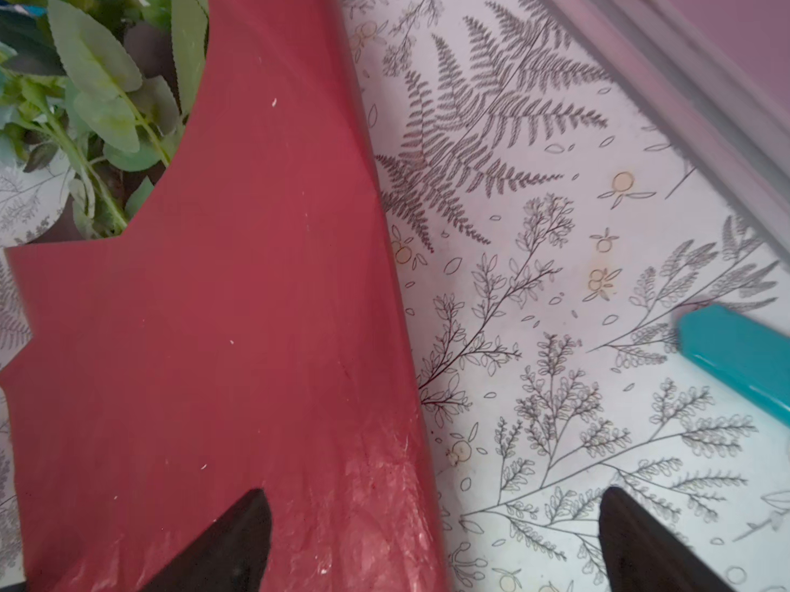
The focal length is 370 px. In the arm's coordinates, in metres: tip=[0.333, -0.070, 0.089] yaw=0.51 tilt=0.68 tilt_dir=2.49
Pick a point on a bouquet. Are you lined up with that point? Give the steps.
Bouquet: at (56, 69)
Going straight down, the gripper lands at: (481, 445)
Gap right in the image ≈ -0.227 m
Gap up in the image ≈ 0.188 m
Image right, in the arm's axes = (cos(yaw), sin(yaw)) = (cos(0.51), sin(0.51)) = (0.873, 0.488)
Image up, in the arm's axes = (-sin(yaw), cos(yaw)) = (-0.488, 0.873)
Move = gap right × image right + gap up × image up = -0.227 × (0.873, 0.488) + 0.188 × (-0.488, 0.873) = (-0.290, 0.053) m
New position = tip + move = (0.333, -0.070) + (-0.290, 0.053) = (0.043, -0.017) m
Distance to move = √((-0.290)² + 0.053²) = 0.295 m
Lined up (within 0.02 m)? 0.295 ≥ 0.02, so no
